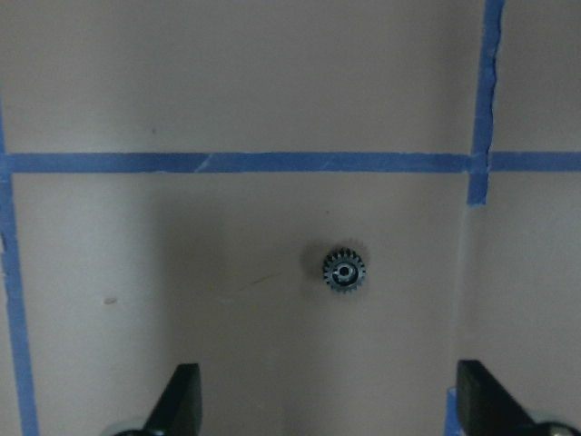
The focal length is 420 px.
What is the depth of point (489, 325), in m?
0.213
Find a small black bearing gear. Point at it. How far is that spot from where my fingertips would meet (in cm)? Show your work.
Where the fingertips would meet: pixel (325, 370), depth ≈ 16.0 cm
Small black bearing gear: pixel (343, 268), depth ≈ 20.4 cm
Forward = object depth − fingertip depth = 20.4 − 16.0 = 4.4 cm
Right of the fingertips ≈ 1.2 cm
Down from the fingertips ≈ -3.4 cm
Total distance = √(forward² + right² + down²) = √(4.4² + 1.2² + (-3.4)²) = 5.7 cm
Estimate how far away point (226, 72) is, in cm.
18.8
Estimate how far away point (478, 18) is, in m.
0.185
